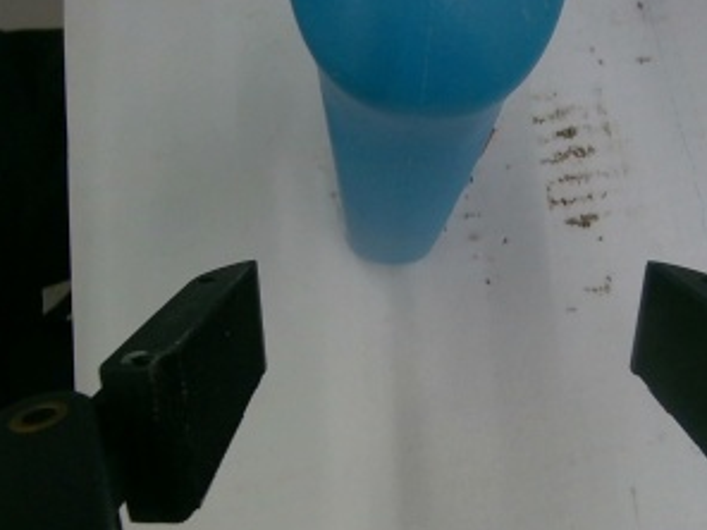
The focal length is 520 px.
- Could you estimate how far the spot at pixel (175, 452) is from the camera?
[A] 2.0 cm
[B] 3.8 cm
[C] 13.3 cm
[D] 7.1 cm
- D
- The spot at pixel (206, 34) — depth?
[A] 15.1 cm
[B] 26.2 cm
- B
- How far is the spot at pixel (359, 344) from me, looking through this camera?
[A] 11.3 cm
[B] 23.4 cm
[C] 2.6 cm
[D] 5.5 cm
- B
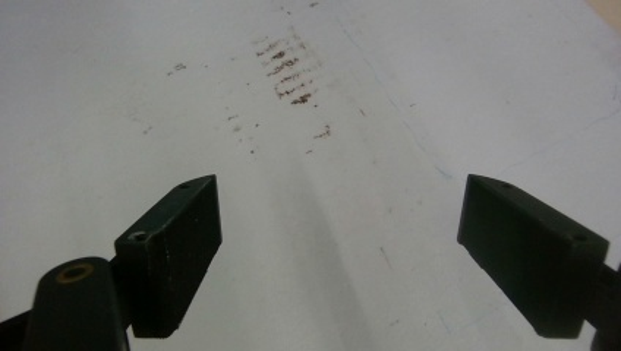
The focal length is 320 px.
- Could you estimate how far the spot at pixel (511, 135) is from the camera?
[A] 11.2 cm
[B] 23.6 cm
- B
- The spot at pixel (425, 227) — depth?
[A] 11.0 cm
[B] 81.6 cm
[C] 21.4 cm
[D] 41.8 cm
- C
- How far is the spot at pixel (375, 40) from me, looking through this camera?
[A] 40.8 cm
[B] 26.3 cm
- B
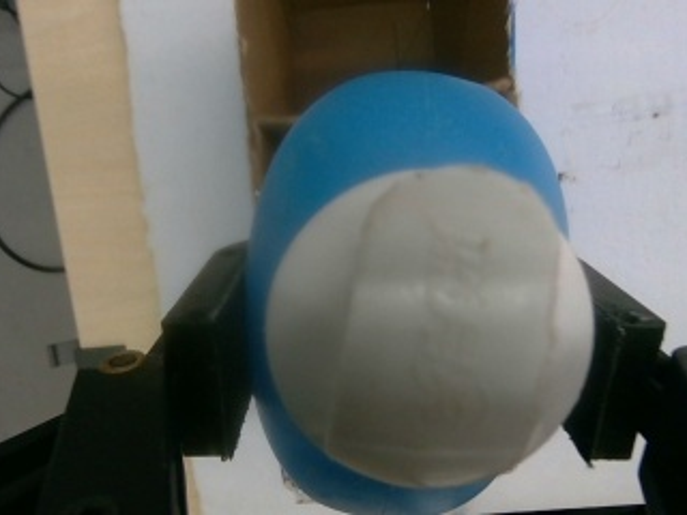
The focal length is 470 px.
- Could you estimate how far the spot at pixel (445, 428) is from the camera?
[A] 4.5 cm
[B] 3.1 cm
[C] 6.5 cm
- C
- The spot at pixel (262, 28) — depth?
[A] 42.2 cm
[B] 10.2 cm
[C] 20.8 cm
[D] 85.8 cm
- C
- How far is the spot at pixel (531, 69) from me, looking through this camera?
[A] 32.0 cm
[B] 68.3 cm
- A
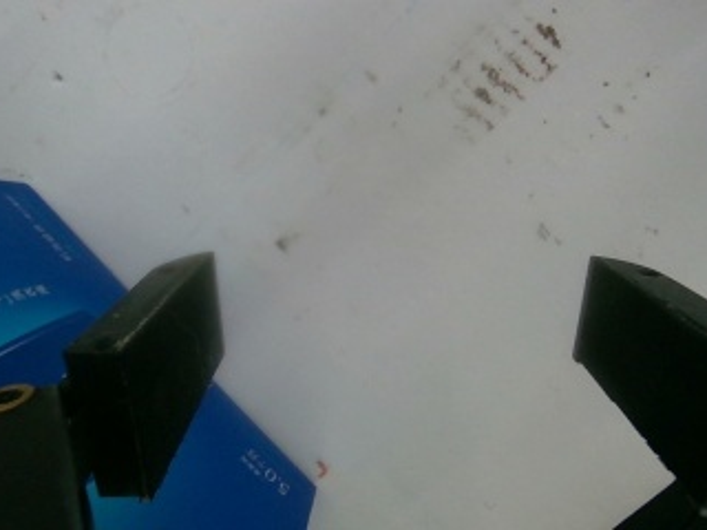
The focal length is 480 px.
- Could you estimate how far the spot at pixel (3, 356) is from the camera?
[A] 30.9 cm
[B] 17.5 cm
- B
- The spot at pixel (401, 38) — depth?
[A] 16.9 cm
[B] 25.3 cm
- B
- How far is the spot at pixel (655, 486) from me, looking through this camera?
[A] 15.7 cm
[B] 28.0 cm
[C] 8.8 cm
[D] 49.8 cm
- B
